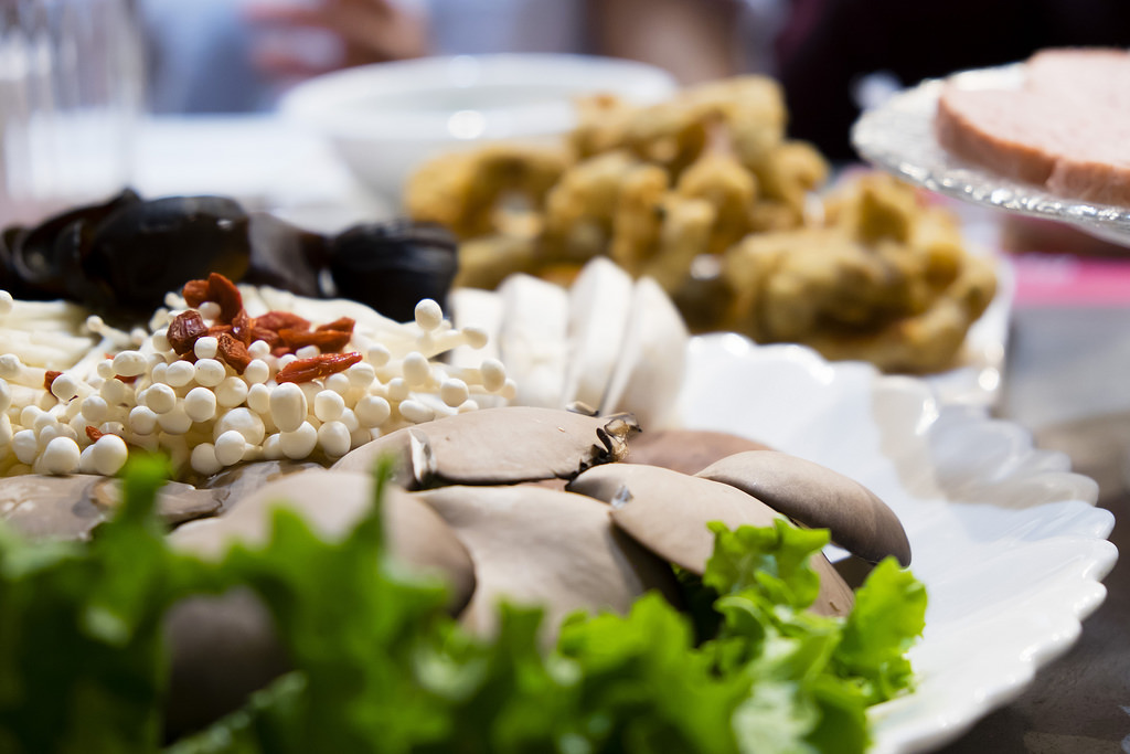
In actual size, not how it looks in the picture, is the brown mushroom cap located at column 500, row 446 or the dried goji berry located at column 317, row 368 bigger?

the brown mushroom cap

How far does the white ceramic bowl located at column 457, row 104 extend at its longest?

6.3 inches

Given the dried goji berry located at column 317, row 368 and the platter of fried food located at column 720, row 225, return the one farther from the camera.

the platter of fried food

